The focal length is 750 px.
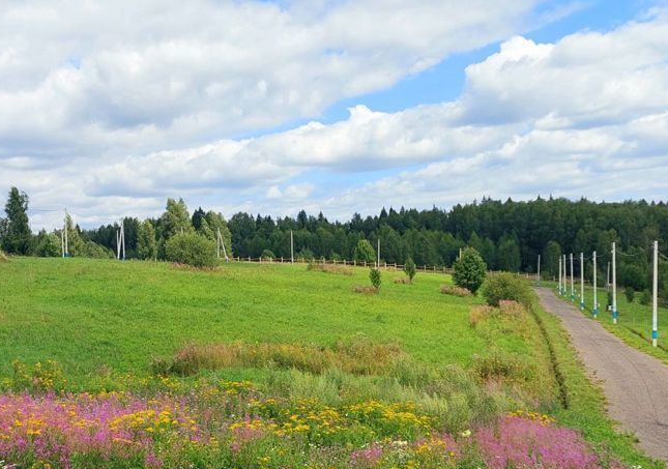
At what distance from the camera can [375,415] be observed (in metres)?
17.3

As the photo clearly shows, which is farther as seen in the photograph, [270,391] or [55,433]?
[270,391]

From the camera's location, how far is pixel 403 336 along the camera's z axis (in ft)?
122

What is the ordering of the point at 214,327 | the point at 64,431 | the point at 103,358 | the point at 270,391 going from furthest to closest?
the point at 214,327 > the point at 103,358 > the point at 270,391 > the point at 64,431

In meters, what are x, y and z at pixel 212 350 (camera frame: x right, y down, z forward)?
(-4.11, 3.95, 24.75)

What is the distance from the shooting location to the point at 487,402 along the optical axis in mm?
20430

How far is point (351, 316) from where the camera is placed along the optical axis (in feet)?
143

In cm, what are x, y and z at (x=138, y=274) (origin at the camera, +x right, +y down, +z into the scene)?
(-1405, 292, 5216)

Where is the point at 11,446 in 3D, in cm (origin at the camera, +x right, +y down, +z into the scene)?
(-494, 326, 1070)

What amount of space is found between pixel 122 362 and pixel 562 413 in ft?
45.3

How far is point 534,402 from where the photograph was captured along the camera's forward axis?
23.5 meters

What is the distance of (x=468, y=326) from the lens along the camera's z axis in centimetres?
4702

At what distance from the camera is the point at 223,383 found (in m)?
20.0

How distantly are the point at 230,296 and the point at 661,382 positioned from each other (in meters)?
23.6

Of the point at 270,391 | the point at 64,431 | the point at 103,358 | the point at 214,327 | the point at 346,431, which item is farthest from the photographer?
the point at 214,327

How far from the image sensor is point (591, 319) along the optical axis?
72.1 metres

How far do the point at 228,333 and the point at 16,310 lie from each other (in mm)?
10082

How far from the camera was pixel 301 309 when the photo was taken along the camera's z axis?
144 ft

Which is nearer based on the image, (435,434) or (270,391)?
(435,434)

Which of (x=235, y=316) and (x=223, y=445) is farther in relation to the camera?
(x=235, y=316)

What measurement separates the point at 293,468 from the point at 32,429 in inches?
166

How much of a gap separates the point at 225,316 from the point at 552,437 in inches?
912

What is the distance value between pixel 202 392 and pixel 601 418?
1221cm
